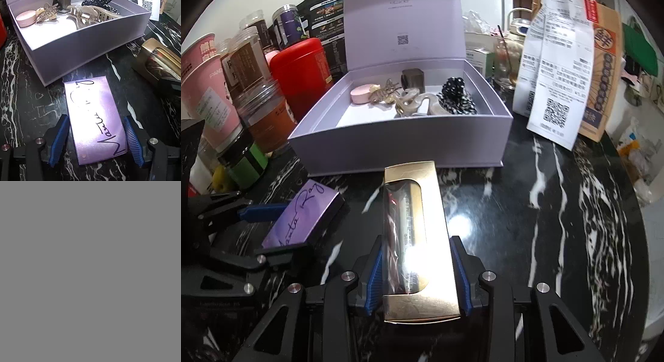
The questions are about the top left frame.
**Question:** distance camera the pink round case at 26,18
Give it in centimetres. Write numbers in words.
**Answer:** nineteen centimetres

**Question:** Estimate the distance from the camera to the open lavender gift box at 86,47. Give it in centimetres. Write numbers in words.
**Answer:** fourteen centimetres

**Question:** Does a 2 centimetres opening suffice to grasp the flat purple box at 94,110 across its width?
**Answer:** no

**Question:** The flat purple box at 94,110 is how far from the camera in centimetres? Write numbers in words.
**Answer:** twelve centimetres

